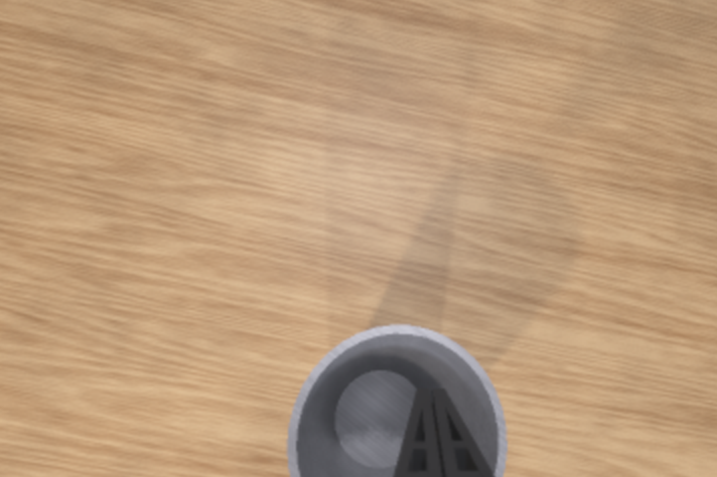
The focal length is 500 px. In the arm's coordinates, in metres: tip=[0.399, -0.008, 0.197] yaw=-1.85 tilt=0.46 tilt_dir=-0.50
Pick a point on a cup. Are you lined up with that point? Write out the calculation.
Cup: at (377, 425)
Where the gripper would land: (388, 396)
Error right in the picture ~ -0.006 m
Error up in the picture ~ -0.013 m
Picture right, in the arm's axes = (cos(yaw), sin(yaw)) = (cos(-1.85), sin(-1.85)) = (-0.276, -0.961)
Picture up, in the arm's axes = (-sin(yaw), cos(yaw)) = (0.961, -0.276)
Move = error right * picture right + error up * picture up = -0.006 * (-0.276, -0.961) + (-0.013) * (0.961, -0.276) = (-0.011, 0.009) m
Target = tip + move = (0.399, -0.008) + (-0.011, 0.009) = (0.388, 0.001) m
Distance to move = sqrt((-0.011)**2 + 0.009**2) = 0.014 m
Lined up (within 0.02 m)? 0.014 < 0.02, so yes
